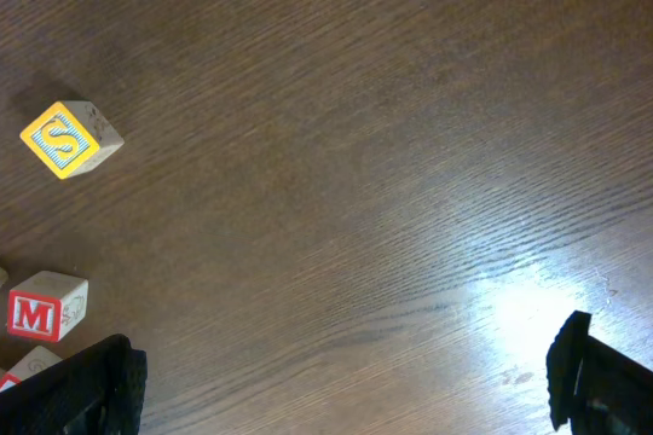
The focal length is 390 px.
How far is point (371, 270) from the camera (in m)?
0.269
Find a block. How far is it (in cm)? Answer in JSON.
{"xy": [71, 138], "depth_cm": 20.6}
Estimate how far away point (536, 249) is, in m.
0.270
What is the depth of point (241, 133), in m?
0.239
